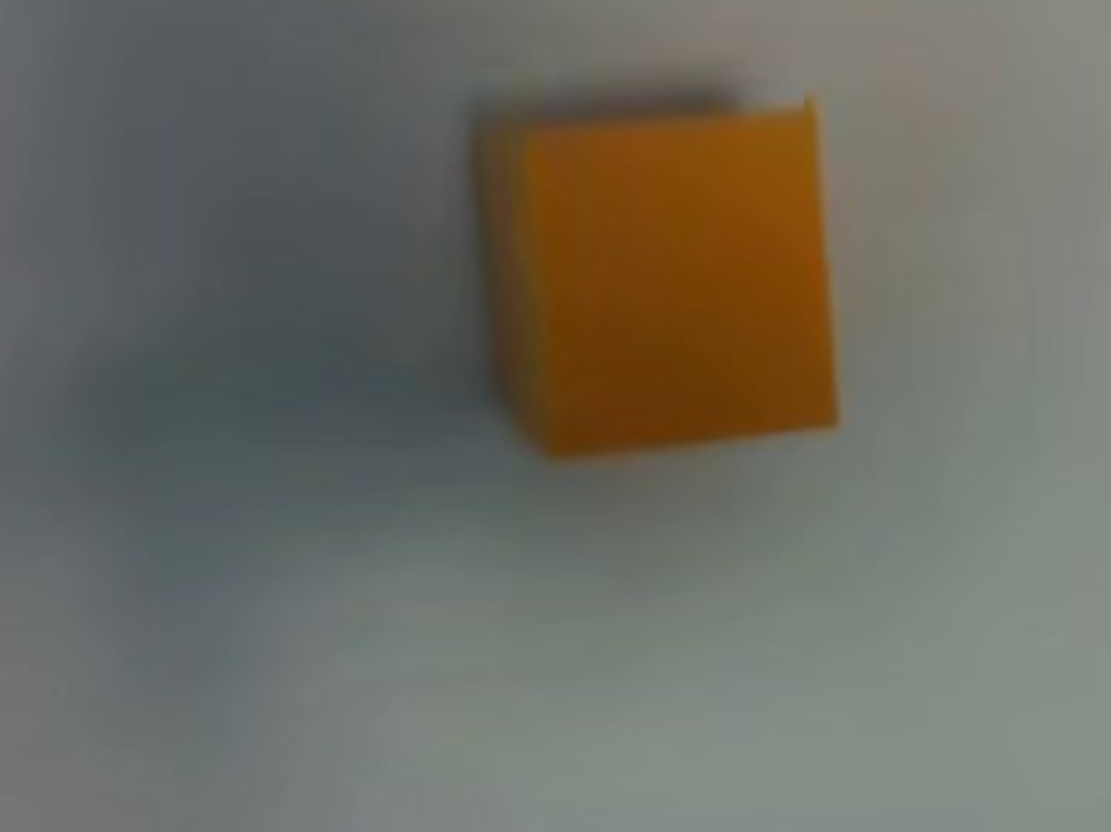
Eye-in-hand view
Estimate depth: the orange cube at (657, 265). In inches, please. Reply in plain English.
Estimated at 9 inches.
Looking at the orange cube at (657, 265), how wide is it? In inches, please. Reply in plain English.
My estimate is 2 inches.
